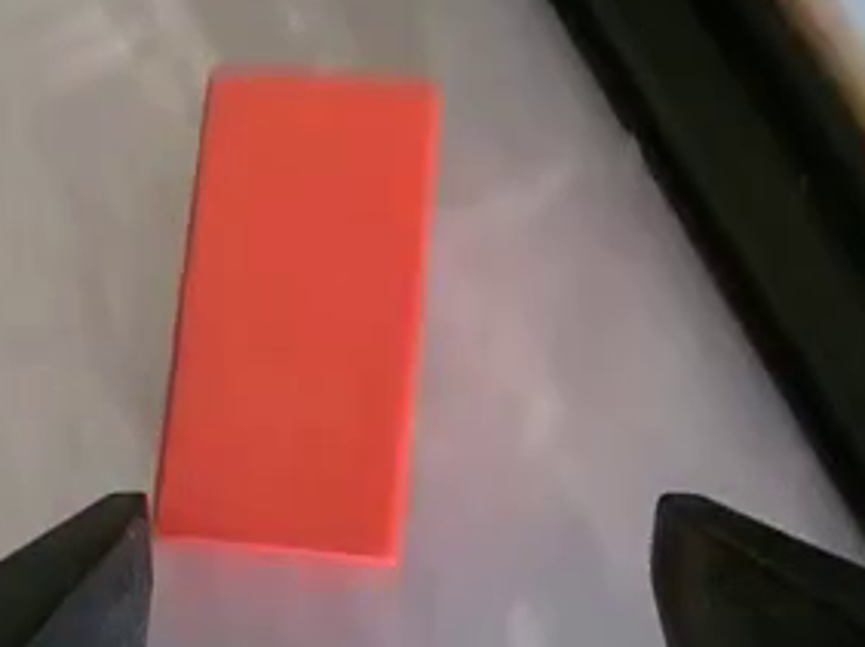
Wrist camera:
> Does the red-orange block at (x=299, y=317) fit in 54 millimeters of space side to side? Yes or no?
Yes
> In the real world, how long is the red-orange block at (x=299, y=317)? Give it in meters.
I'd put the red-orange block at (x=299, y=317) at 0.057 meters.
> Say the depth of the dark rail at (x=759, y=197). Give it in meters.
About 0.123 meters from the camera.
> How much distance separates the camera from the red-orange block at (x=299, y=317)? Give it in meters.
Depth: 0.116 meters.
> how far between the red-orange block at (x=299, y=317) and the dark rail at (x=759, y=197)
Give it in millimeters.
Roughly 59 millimeters in a straight line.
